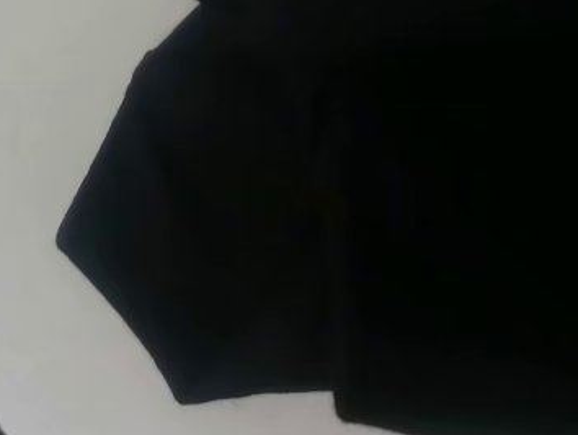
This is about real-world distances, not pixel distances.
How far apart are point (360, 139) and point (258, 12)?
3.2 centimetres

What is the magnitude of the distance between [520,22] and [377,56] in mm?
26

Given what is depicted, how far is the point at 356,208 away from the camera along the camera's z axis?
182 mm

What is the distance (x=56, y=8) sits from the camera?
0.642 ft

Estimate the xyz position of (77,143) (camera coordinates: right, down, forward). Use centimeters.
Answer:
(-4.2, -1.5, 19.6)

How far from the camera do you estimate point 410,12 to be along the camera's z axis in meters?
0.179

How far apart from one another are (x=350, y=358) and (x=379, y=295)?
0.043 ft

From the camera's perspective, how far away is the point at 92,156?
19.6 centimetres

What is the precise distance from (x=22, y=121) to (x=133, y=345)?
0.049 m

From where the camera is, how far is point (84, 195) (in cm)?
19.4

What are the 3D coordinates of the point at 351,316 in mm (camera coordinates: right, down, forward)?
(11, 18, 181)

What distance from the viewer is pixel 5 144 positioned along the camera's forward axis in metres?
0.194

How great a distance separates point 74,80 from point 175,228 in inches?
1.41

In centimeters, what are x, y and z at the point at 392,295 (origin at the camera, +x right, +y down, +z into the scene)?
(1.9, 1.4, 18.1)

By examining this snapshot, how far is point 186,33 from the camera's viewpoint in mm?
194

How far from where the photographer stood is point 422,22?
178mm

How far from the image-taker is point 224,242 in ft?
0.626

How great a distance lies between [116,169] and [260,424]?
0.059m
